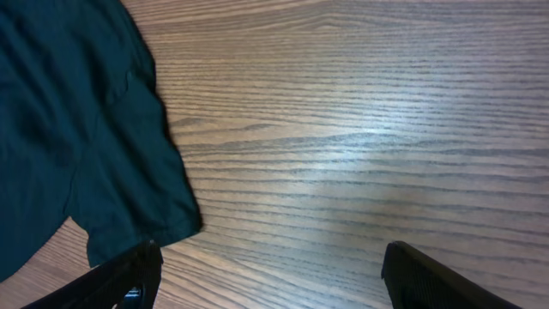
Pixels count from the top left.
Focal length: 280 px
### Report the depth value at the point at [383, 145]. Measure in cm.
Maybe 20.2 centimetres.

### How much more distant from the viewpoint is the point at [51, 153] than the point at [338, 156]? Measure in cm.
11.9 centimetres.

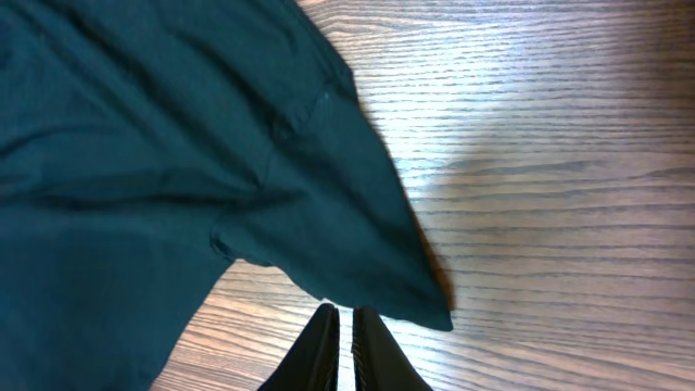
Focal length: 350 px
### Report the depth value at the point at [610, 95]. Measure in cm.
Maybe 19.2 centimetres.

### How much more distant from the viewpoint is the point at [135, 310] than the point at [675, 123]? Measure in cm.
12.9 centimetres.

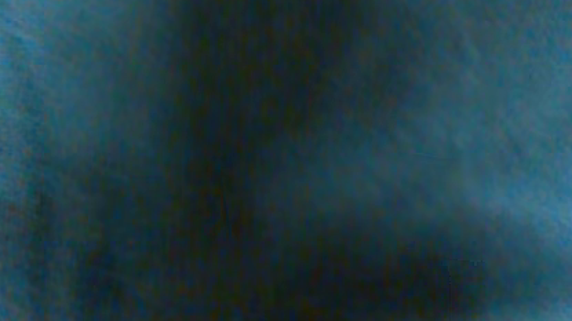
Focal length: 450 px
### Report the depth value at the point at [250, 61]. Measure in cm.
Maybe 8.1 centimetres.

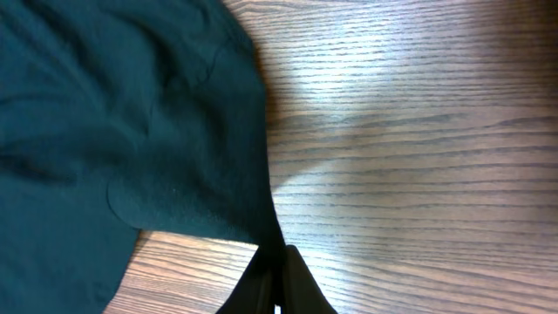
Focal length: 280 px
### Report the depth value at the point at [62, 112]. Measure in cm.
Maybe 28.9 centimetres.

